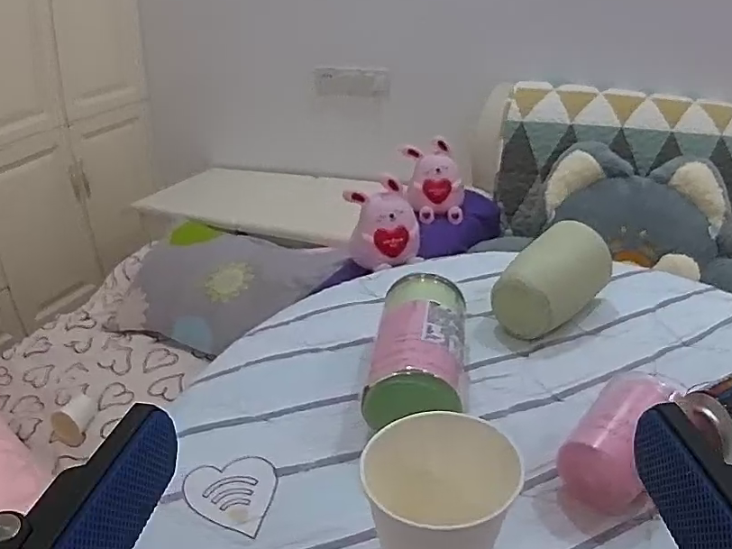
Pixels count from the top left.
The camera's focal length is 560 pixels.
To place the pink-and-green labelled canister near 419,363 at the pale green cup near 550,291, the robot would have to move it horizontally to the right in the image.
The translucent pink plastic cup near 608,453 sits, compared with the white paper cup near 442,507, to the right in the photo.
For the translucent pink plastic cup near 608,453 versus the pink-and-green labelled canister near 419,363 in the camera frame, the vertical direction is down.
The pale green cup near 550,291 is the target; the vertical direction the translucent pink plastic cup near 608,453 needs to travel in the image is up.
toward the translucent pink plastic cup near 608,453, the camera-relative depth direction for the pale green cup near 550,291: closer
